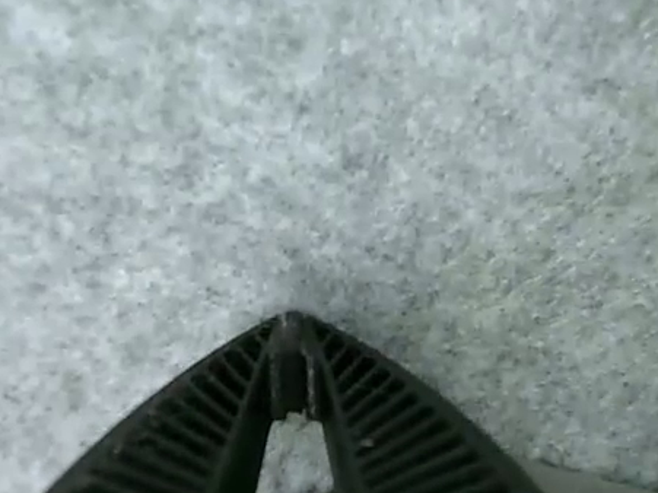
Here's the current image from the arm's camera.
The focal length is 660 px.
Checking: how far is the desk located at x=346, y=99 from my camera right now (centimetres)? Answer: 15.3cm
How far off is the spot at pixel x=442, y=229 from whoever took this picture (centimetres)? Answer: 16.7cm
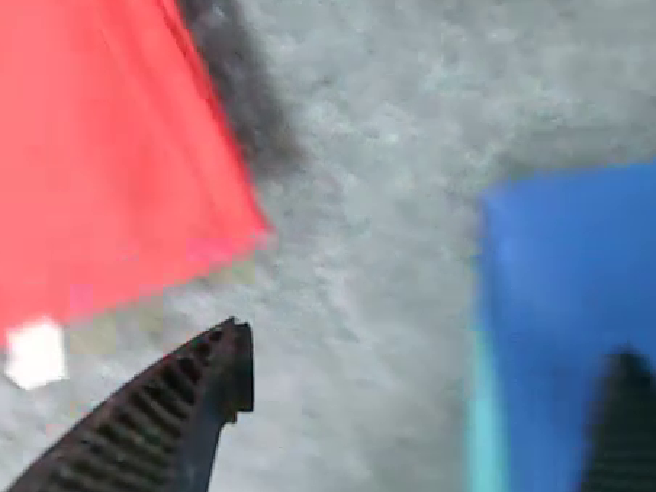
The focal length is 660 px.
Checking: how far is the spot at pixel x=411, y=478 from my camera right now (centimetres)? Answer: 23.2cm
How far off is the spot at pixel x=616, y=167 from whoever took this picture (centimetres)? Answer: 17.9cm
